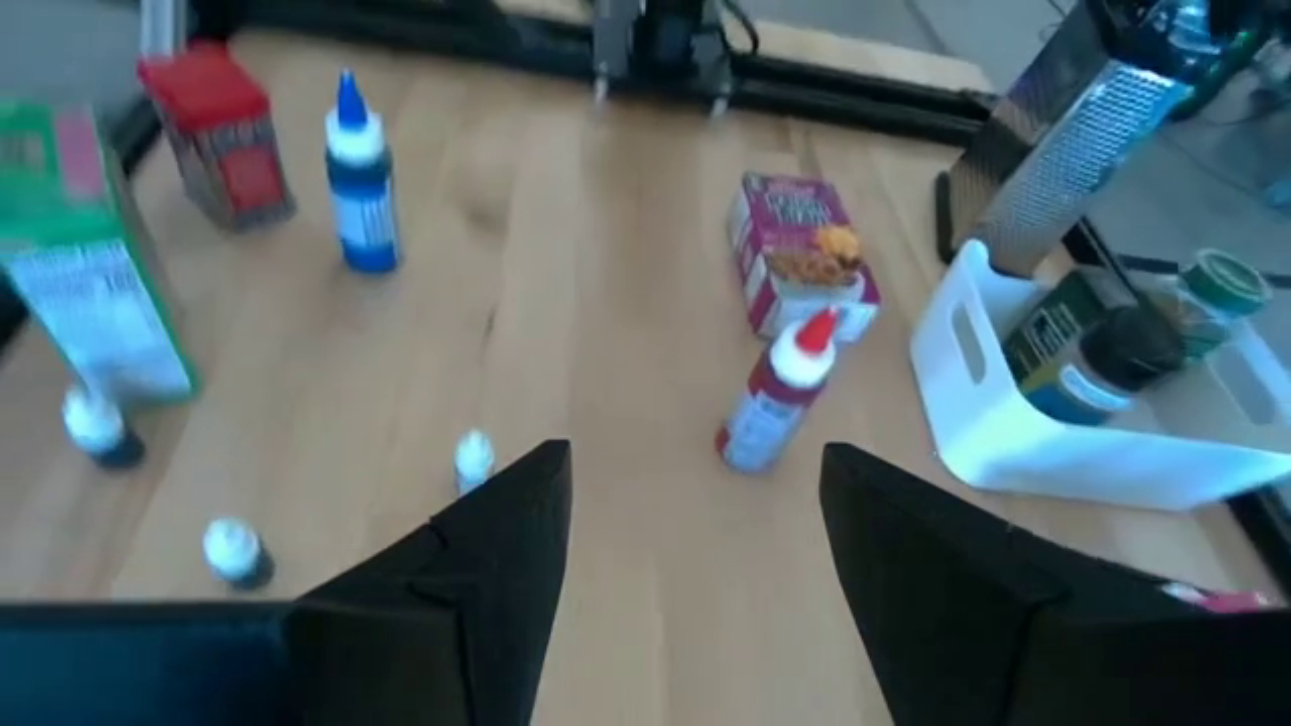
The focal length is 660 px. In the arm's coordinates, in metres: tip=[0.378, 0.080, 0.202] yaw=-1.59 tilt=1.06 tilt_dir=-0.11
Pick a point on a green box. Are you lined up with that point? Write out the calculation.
Green box: at (77, 255)
Spot straight below the gripper: below the image
Offset right in the image ~ -0.210 m
Offset up in the image ~ 0.130 m
Image right, in the arm's axes = (cos(yaw), sin(yaw)) = (cos(-1.59), sin(-1.59)) = (-0.019, -1.000)
Image up, in the arm's axes = (-sin(yaw), cos(yaw)) = (1.000, -0.019)
Move = offset right * image right + offset up * image up = -0.210 * (-0.019, -1.000) + 0.130 * (1.000, -0.019) = (0.134, 0.208) m
Goal = tip + move = (0.378, 0.080) + (0.134, 0.208) = (0.512, 0.288) m
Distance to move = sqrt(0.134**2 + 0.208**2) = 0.247 m
Lined up (within 0.02 m)? 0.247 >= 0.02, so no
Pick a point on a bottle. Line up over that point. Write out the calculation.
Bottle: at (795, 364)
Spot straight below the gripper: below the image
Offset right in the image ~ 0.080 m
Offset up in the image ~ 0.137 m
Image right, in the arm's axes = (cos(yaw), sin(yaw)) = (cos(-1.59), sin(-1.59)) = (-0.019, -1.000)
Image up, in the arm's axes = (-sin(yaw), cos(yaw)) = (1.000, -0.019)
Move = offset right * image right + offset up * image up = 0.080 * (-0.019, -1.000) + 0.137 * (1.000, -0.019) = (0.135, -0.083) m
Goal = tip + move = (0.378, 0.080) + (0.135, -0.083) = (0.513, -0.003) m
Distance to move = sqrt(0.135**2 + (-0.083)**2) = 0.158 m
Lined up before moving (within 0.02 m)? 0.158 >= 0.02, so no
